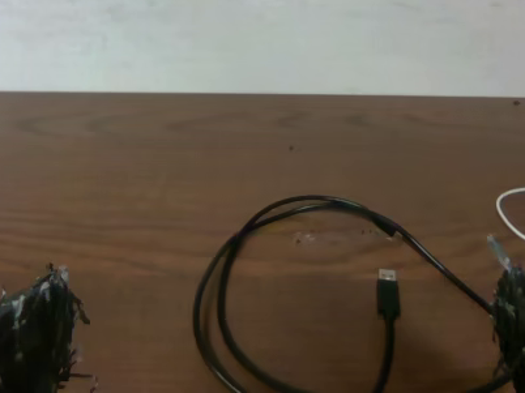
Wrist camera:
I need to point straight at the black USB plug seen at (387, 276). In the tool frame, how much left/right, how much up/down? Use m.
0.083 m to the right and 0.142 m down

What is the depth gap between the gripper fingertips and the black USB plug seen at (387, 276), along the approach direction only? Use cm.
18.0 cm

